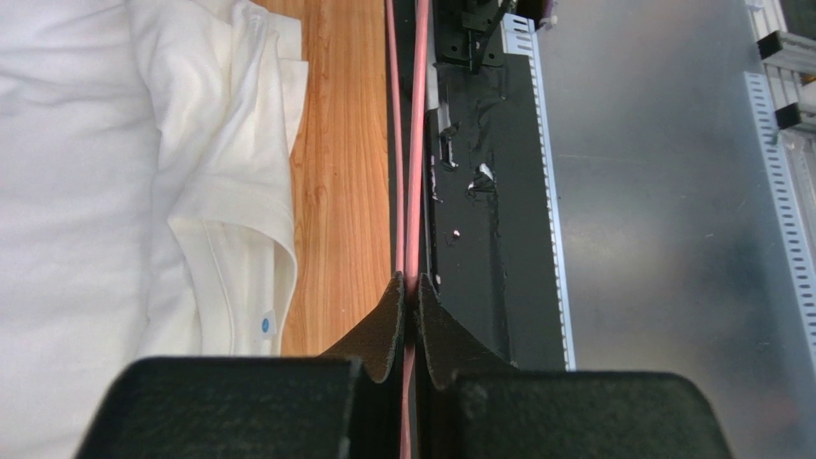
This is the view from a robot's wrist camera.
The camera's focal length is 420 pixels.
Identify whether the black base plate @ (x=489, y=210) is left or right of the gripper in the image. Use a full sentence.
For alignment with the black base plate @ (x=489, y=210), the direction of travel is right.
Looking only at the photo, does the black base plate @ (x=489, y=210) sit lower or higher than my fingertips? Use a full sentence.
In the photo, the black base plate @ (x=489, y=210) appears higher than the fingertips.
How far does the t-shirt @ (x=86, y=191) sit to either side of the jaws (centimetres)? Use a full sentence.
The arm's lateral step to align the jaws with the t-shirt @ (x=86, y=191) is 20.9 cm left.
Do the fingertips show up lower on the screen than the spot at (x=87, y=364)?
Nope.
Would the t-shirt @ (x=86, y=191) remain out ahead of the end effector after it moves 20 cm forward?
Nope.
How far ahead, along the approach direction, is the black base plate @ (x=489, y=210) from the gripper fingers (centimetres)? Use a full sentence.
Only counting the approach direction, the black base plate @ (x=489, y=210) is forward of the fingertip plane by 17.3 cm.
